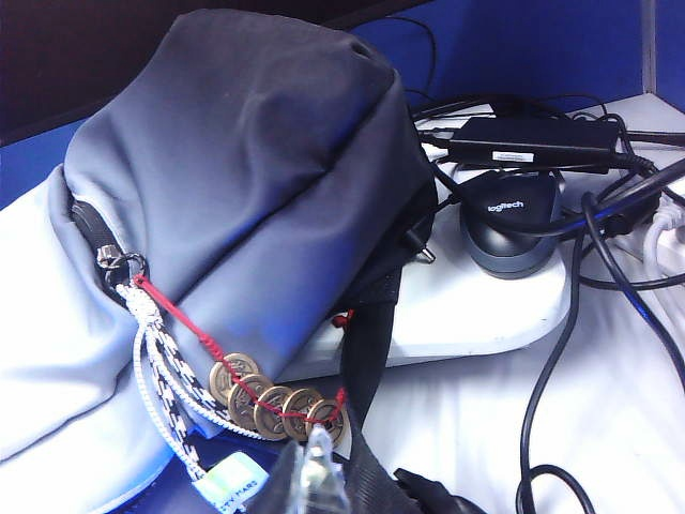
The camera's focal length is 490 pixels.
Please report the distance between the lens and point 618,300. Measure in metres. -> Looks like 0.334 meters.
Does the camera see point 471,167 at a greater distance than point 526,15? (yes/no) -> no
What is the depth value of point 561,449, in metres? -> About 0.256 meters from the camera.
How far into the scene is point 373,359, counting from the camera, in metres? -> Depth: 0.267 meters.
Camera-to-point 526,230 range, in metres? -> It's about 0.280 meters away.
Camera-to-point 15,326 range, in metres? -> Roughly 0.289 meters from the viewpoint.
